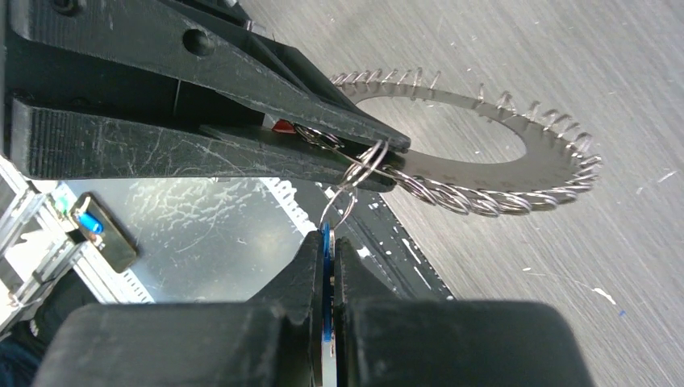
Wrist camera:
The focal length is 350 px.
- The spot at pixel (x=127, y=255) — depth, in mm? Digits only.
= 619
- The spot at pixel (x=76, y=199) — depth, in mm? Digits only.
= 624
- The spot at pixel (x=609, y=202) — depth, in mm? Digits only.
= 387
